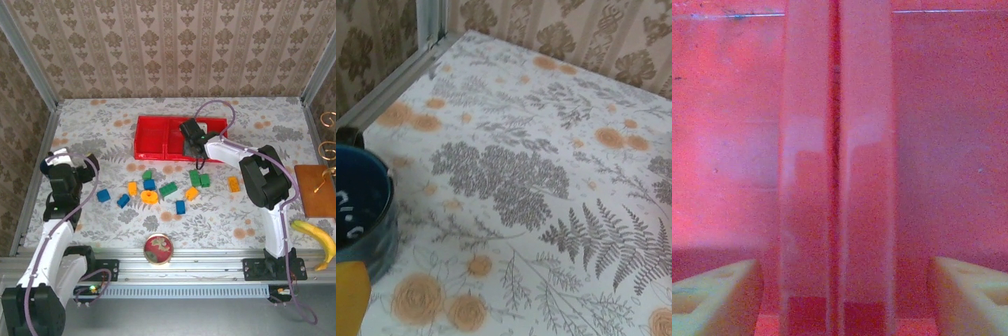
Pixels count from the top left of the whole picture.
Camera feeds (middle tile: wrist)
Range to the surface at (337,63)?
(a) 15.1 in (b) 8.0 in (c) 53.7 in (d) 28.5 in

a

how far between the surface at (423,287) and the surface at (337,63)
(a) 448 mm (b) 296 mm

b

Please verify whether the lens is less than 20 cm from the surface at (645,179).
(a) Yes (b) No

b

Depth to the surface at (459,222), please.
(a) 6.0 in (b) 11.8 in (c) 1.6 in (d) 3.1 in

b

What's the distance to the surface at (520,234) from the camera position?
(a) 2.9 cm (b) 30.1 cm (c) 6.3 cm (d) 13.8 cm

b

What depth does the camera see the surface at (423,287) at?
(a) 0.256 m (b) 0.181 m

a

